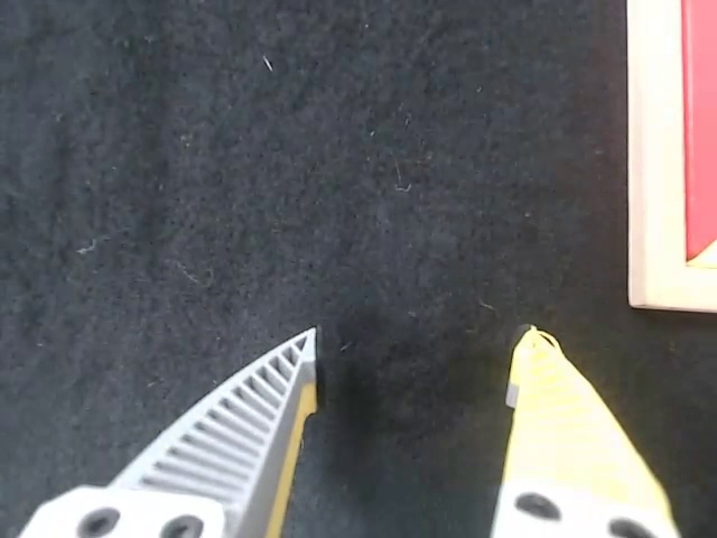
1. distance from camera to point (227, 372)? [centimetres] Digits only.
13.7
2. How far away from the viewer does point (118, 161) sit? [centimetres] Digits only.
14.5
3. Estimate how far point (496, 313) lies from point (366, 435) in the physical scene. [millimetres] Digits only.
47
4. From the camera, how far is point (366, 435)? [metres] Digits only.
0.134
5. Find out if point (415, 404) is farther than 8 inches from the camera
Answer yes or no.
No.
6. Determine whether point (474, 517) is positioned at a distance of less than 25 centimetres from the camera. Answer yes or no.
Yes.
